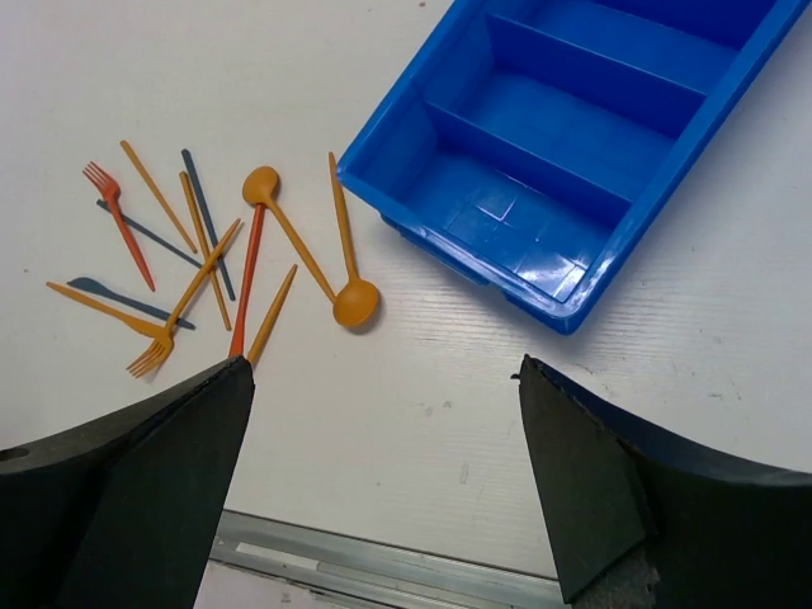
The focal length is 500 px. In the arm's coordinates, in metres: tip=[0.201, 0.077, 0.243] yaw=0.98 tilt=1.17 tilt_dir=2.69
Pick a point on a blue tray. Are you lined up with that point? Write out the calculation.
Blue tray: at (546, 123)
Where the gripper would land, going straight down: (504, 413)
Gap right in the image ~ 0.047 m
Gap up in the image ~ 0.226 m
Image right, in the arm's axes = (cos(yaw), sin(yaw)) = (cos(0.98), sin(0.98)) = (0.557, 0.830)
Image up, in the arm's axes = (-sin(yaw), cos(yaw)) = (-0.830, 0.557)
Move = gap right * image right + gap up * image up = 0.047 * (0.557, 0.830) + 0.226 * (-0.830, 0.557) = (-0.161, 0.165) m
Goal = tip + move = (0.201, 0.077) + (-0.161, 0.165) = (0.040, 0.242) m
Length of the move = sqrt((-0.161)**2 + 0.165**2) = 0.231 m
Lined up (within 0.02 m)? 0.231 >= 0.02, so no
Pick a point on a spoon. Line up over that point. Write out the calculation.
Spoon: at (357, 301)
Where the gripper would land, going straight down: (504, 413)
Gap right in the image ~ -0.112 m
Gap up in the image ~ 0.091 m
Image right, in the arm's axes = (cos(yaw), sin(yaw)) = (cos(0.98), sin(0.98)) = (0.557, 0.830)
Image up, in the arm's axes = (-sin(yaw), cos(yaw)) = (-0.830, 0.557)
Move = gap right * image right + gap up * image up = -0.112 * (0.557, 0.830) + 0.091 * (-0.830, 0.557) = (-0.138, -0.042) m
Goal = tip + move = (0.201, 0.077) + (-0.138, -0.042) = (0.063, 0.035) m
Length of the move = sqrt((-0.138)**2 + (-0.042)**2) = 0.144 m
Lined up to begin with (within 0.02 m)? 0.144 >= 0.02, so no
